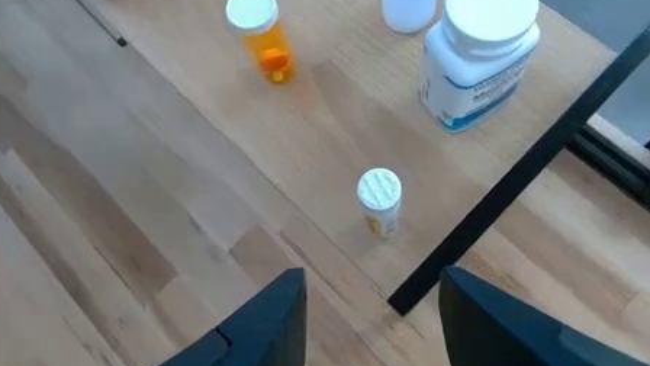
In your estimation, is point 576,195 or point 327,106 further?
point 576,195

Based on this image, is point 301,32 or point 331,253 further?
point 331,253

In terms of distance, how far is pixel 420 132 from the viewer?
279mm

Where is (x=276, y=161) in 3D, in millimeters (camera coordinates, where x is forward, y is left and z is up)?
(287, 29, 12)

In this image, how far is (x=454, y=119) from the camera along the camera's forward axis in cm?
25.9

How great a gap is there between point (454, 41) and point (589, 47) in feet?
0.403

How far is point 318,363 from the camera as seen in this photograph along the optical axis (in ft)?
1.274

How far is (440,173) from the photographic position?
270 millimetres

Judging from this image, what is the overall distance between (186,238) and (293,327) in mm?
373

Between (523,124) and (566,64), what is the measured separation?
0.152 feet

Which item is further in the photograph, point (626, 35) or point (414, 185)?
point (626, 35)

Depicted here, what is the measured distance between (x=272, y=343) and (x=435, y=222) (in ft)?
0.678

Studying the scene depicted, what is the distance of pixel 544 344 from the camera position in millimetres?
66

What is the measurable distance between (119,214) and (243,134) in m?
0.220

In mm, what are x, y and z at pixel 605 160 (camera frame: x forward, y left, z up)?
(393, -238, 19)

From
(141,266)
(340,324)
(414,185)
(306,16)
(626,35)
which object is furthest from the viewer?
(626,35)

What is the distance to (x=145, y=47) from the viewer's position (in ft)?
1.065

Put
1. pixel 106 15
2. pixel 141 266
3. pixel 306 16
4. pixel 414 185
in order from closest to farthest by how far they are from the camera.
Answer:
1. pixel 414 185
2. pixel 306 16
3. pixel 106 15
4. pixel 141 266

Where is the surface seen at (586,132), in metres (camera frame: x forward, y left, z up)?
(0.403, -0.227, 0.043)

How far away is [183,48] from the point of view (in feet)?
1.049

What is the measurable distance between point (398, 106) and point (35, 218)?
1.245 ft

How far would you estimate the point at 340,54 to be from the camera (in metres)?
0.302

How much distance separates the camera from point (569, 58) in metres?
0.279
